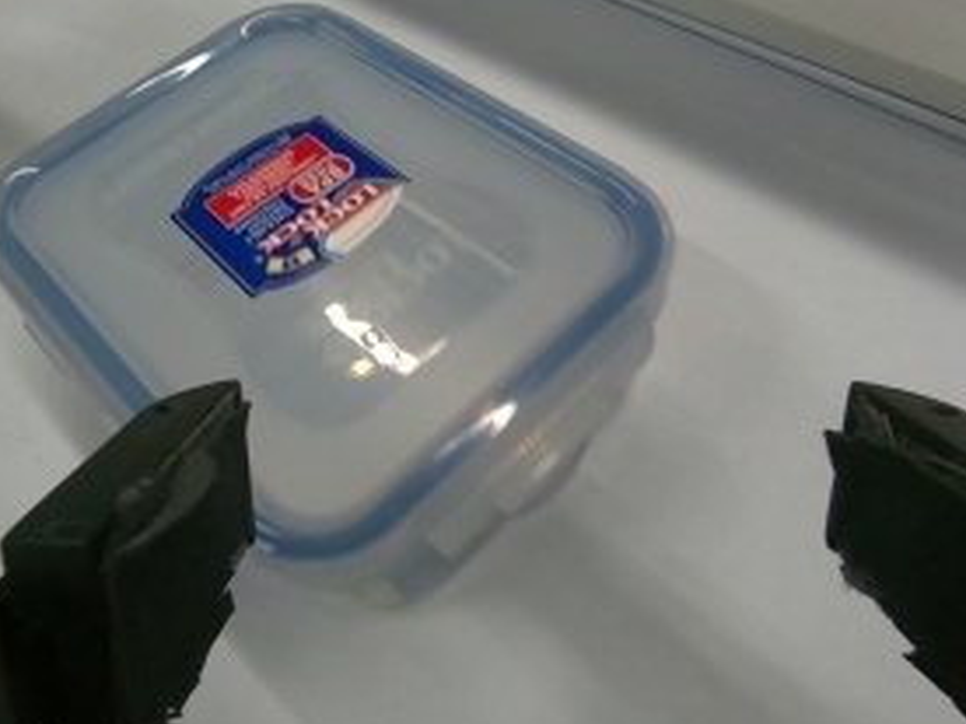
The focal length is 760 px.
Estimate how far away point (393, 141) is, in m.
0.145
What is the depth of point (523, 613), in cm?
15.2
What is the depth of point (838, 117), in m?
0.205
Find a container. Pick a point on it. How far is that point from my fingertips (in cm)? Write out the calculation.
Where the fingertips would meet: pixel (534, 439), depth ≈ 11.2 cm
Container: pixel (309, 229), depth ≈ 13.6 cm
Ahead = object depth - fingertip depth = 13.6 - 11.2 = 2.4 cm
Right of the fingertips ≈ -3.8 cm
Down from the fingertips ≈ -3.6 cm
Total distance = √(ahead² + right² + down²) = √(2.4² + (-3.8)² + (-3.6)²) = 5.8 cm
